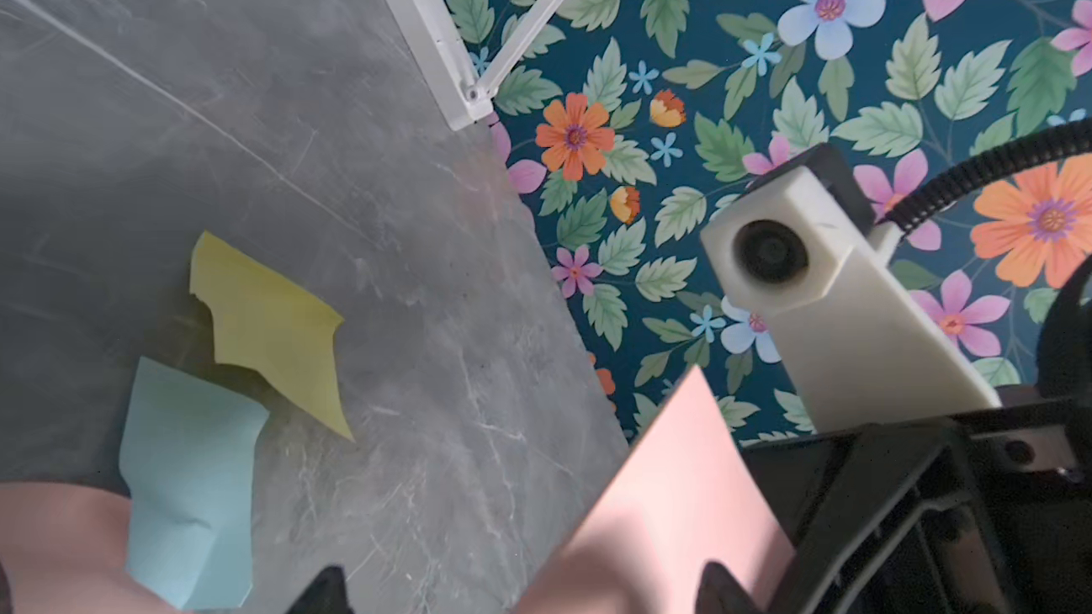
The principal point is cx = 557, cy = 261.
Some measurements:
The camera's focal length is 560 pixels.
Q1. Can you work out the 3D position of the pink page relative to the camera? Please use x right, y down, z forward and give the numbers in inches.
A1. 0.7, 1.8, 3.8

Q2. Hey, could you tell me where the loose pages sits relative to the gripper camera? Give me x, y, z in inches, with the axes defined as x right, y down, z forward.
A2. -4.7, 2.8, 7.7

